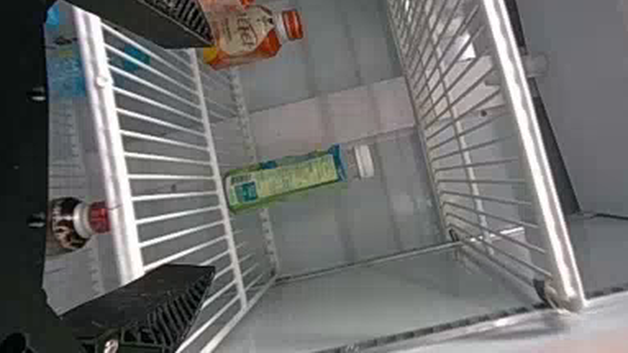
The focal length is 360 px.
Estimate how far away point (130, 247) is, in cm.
23.9
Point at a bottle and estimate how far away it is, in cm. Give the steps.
Location: (76, 219)
Endpoints: (77, 201), (77, 248)
Size in the image = 248 - 201 = 47 px
Real size: about 5.6 cm
Depth = focal length * real size / size in the image = 360 * 5.6 / 47 = 42.9 cm
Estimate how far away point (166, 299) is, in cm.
13.4
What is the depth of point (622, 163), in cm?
42.8
